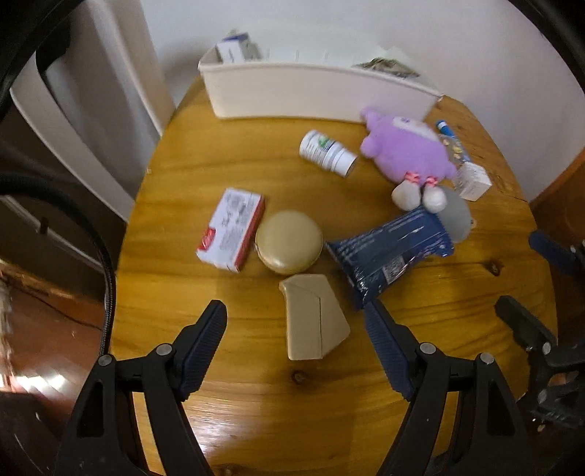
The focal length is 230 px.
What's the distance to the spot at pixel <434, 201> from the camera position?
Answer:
6.8 inches
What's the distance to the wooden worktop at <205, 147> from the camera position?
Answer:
9.3 inches
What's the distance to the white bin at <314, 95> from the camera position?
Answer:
8.6 inches
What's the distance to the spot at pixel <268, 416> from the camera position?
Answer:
5.6 inches
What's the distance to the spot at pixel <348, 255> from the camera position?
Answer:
6.7 inches
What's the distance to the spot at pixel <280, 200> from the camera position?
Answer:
8.2 inches
